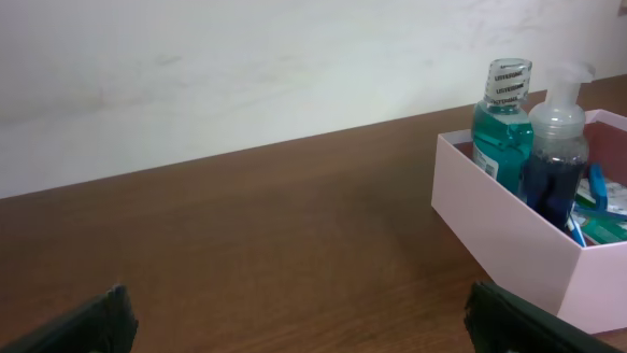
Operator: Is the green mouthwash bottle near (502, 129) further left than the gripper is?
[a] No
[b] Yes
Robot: [a] No
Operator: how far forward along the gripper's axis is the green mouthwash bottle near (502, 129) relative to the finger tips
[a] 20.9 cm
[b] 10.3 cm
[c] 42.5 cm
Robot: [a] 20.9 cm
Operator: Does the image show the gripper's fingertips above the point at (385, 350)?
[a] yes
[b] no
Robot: [a] yes
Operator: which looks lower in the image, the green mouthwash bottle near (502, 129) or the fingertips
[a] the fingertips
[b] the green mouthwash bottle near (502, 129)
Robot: [a] the fingertips
